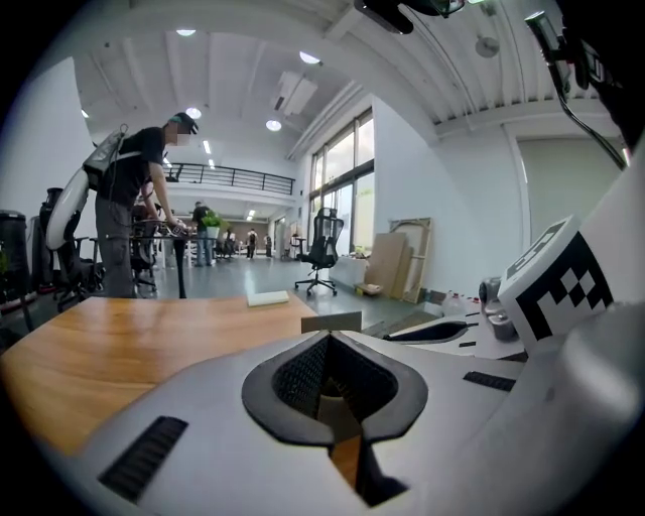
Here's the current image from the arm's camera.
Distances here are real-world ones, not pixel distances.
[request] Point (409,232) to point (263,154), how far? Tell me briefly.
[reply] The distance of point (409,232) from point (263,154) is about 6.13 metres.
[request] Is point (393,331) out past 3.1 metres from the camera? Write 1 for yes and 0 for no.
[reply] 0
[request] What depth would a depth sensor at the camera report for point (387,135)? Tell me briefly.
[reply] Looking through the camera, point (387,135) is about 2.35 metres away.
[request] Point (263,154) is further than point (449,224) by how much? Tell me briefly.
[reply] Relative to point (449,224), point (263,154) is further back by 3.53 metres.
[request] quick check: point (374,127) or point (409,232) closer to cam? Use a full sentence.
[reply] Of point (374,127) and point (409,232), nearest the camera position is point (409,232).
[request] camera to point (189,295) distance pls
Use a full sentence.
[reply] In this image, the depth of point (189,295) is roughly 1.54 metres.
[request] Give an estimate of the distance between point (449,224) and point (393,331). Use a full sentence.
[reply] A string stretched from point (449,224) to point (393,331) would measure 1.57 metres.
